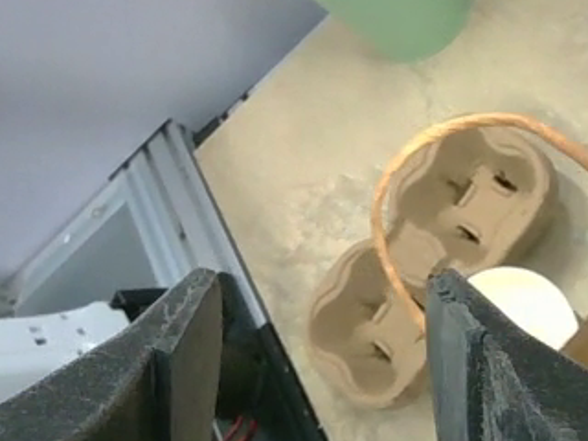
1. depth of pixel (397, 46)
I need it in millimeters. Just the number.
660
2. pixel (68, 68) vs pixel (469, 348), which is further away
pixel (68, 68)
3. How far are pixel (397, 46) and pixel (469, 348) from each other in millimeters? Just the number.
585
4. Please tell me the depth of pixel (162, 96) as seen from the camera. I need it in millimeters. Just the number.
810
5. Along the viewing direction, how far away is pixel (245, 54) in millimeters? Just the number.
808
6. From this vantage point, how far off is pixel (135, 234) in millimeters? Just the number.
828
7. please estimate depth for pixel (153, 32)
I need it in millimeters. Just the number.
744
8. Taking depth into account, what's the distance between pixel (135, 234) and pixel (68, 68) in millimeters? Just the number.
182
